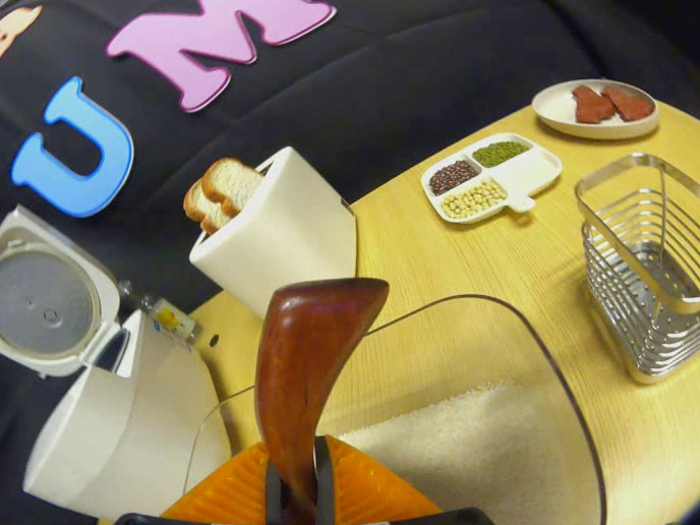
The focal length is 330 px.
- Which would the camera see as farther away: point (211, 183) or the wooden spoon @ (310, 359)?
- Point (211, 183).
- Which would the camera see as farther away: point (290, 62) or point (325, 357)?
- Point (290, 62).
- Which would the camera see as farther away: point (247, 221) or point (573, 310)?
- Point (247, 221).
